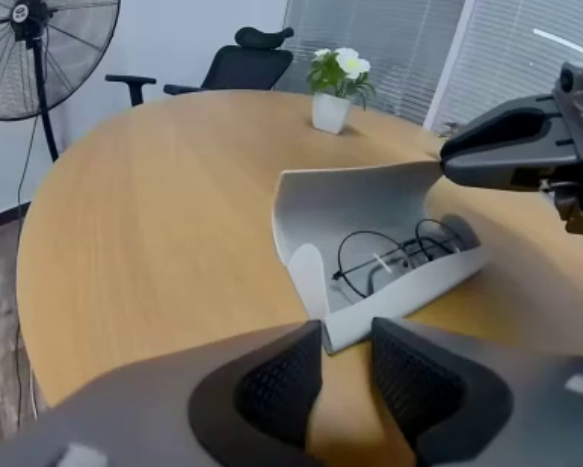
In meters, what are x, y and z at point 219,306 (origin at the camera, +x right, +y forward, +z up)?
(-0.041, 0.129, -0.041)

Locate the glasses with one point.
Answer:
[391,256]

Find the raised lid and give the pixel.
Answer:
(354, 204)

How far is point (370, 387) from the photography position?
97mm

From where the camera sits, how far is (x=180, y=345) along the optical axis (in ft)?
0.361

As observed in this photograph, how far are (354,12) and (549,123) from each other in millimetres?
1191

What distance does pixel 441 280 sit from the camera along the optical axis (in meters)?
0.130

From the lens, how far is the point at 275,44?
3.174 ft

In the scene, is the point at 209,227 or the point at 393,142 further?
the point at 393,142

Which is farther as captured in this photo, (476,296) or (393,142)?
(393,142)

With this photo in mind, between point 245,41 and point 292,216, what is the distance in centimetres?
137.0

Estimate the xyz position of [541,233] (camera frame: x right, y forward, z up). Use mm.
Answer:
(373, 217, -11)

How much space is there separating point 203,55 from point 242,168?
1453 mm

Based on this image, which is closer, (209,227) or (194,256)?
(194,256)

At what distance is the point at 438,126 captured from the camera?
695mm

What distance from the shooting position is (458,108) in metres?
0.608

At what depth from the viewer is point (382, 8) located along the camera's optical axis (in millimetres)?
659

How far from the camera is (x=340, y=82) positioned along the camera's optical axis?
322 mm

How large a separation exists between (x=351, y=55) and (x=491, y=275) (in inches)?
15.09
